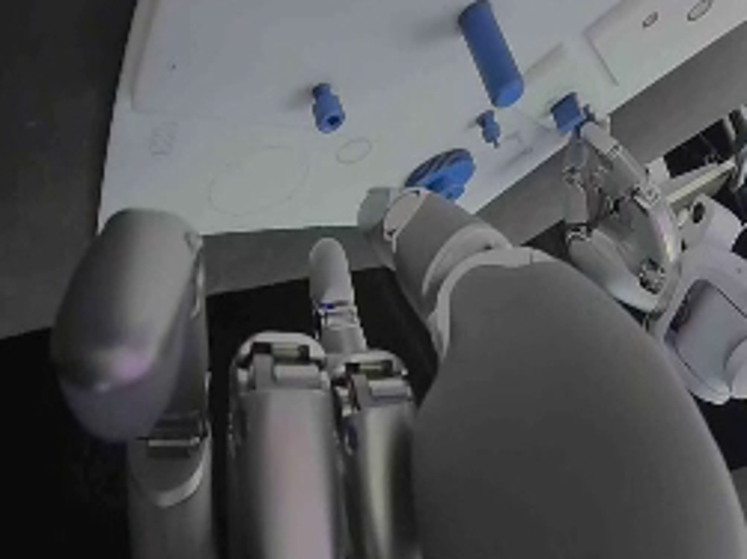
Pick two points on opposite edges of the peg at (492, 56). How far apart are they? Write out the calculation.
Actual size: about 4.1 cm
Opposite edges: (471, 2), (511, 102)
Size in the image = sqrt((511 - 471)^2 + (102 - 2)^2) = 108 px
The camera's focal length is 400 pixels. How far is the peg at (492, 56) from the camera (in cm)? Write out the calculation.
Distance from the camera = focal length * actual size / size in the image = 400 * 4.1 / 108 = 15.2 cm
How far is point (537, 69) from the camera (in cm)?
23.9
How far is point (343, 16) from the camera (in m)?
0.133
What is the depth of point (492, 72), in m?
0.153
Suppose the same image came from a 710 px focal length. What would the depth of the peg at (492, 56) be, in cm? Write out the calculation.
Distance from the camera = focal length * actual size / size in the image = 710 * 4.1 / 108 = 27.0 cm
